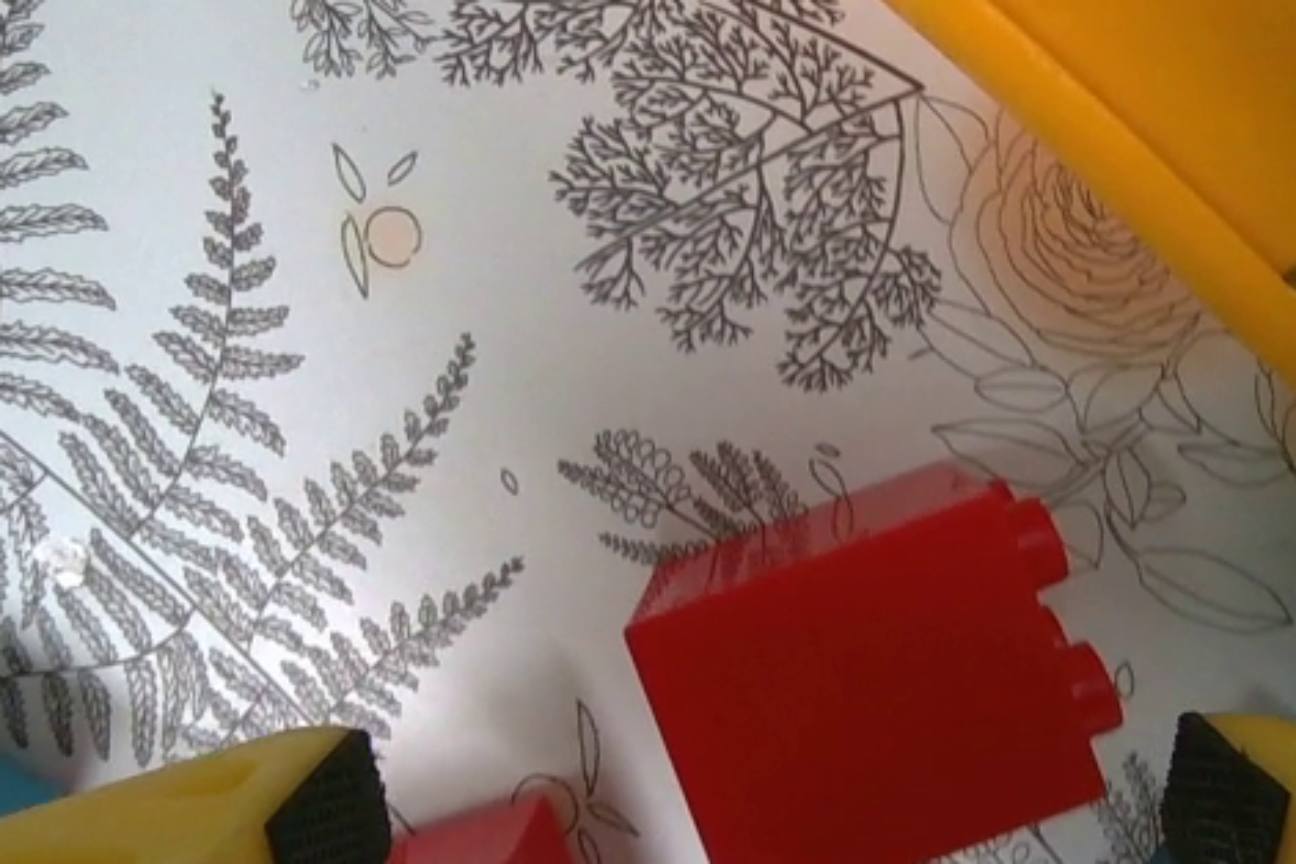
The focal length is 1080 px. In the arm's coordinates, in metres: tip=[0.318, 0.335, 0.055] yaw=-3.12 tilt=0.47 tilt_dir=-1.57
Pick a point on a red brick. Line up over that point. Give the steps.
Red brick: at (881, 697)
Where the gripper would land: (774, 739)
Error right in the picture ~ 0.010 m
Error up in the picture ~ 0.004 m
Picture right, in the arm's axes = (cos(yaw), sin(yaw)) = (cos(-3.12), sin(-3.12)) = (-1.000, -0.022)
Picture up, in the arm's axes = (-sin(yaw), cos(yaw)) = (0.022, -1.000)
Move = error right * picture right + error up * picture up = 0.010 * (-1.000, -0.022) + 0.004 * (0.022, -1.000) = (-0.010, -0.004) m
Target = tip + move = (0.318, 0.335) + (-0.010, -0.004) = (0.308, 0.331) m
Distance to move = sqrt((-0.010)**2 + (-0.004)**2) = 0.011 m
Lined up already (within 0.02 m)? 0.011 < 0.02, so yes
